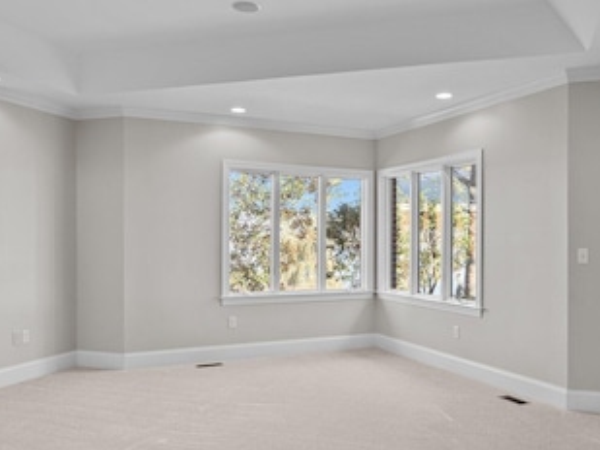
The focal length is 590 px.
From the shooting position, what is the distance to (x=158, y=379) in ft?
17.4

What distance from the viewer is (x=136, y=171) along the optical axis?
19.0ft

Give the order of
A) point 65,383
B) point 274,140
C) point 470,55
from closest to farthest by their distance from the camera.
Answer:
point 470,55 → point 65,383 → point 274,140

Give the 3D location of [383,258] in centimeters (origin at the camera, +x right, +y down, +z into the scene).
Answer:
(96, 38, 661)

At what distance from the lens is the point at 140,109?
226 inches

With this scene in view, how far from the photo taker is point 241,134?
20.4 ft

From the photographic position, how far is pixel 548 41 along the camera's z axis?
376 centimetres

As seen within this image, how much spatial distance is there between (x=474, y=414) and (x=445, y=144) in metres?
2.63

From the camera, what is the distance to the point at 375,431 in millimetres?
3834

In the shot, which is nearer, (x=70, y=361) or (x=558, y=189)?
(x=558, y=189)

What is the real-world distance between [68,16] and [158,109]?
157cm

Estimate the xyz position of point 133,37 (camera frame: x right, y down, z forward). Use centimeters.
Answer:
(-124, -141, 465)

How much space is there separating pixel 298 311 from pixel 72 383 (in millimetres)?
2306

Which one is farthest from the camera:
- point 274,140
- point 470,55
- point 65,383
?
point 274,140

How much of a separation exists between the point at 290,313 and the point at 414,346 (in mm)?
1371

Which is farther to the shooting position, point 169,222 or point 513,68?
point 169,222

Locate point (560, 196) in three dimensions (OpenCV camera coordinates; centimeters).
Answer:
(197, -21, 433)

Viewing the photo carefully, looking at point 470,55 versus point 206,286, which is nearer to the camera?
point 470,55

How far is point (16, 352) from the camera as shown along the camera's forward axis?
17.6 feet

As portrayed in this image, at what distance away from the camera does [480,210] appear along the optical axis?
17.0 ft

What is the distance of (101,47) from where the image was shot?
4906 mm

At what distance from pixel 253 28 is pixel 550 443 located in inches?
135

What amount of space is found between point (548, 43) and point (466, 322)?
259 cm
